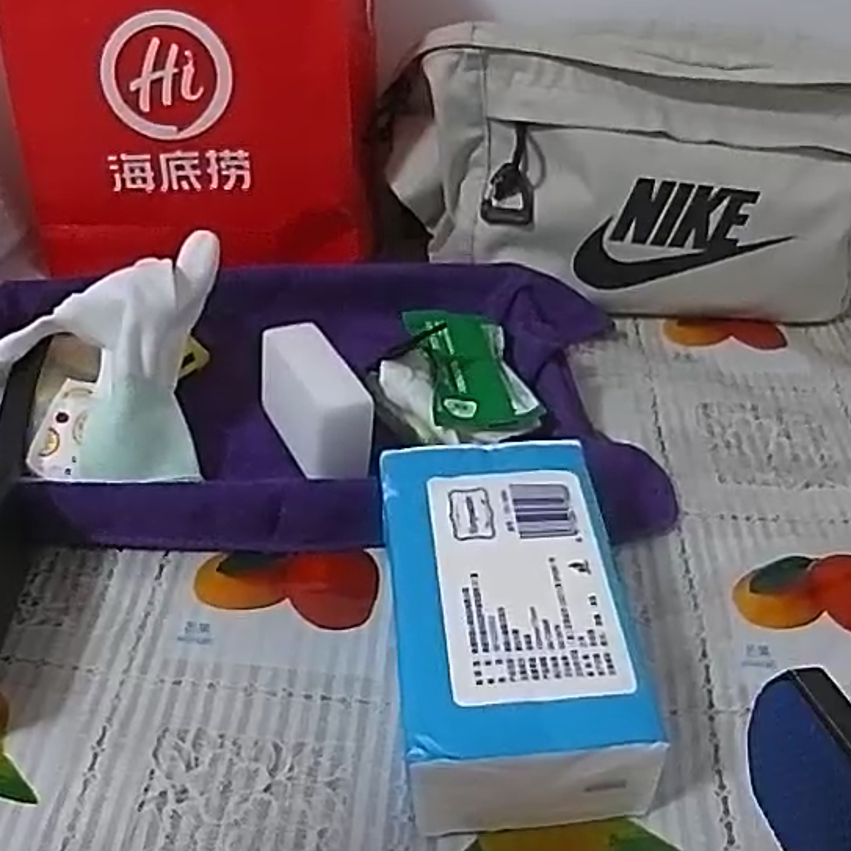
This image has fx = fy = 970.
1. Suppose the white sponge block at column 318, row 406 and the blue tissue pack swapped positions. From the camera's view, which side of the blue tissue pack would the white sponge block at column 318, row 406 sit on, left or right?
right
2. If a tool must reach the white sponge block at column 318, row 406 from the side not facing the blue tissue pack, is that left or right, from the camera's view?
left
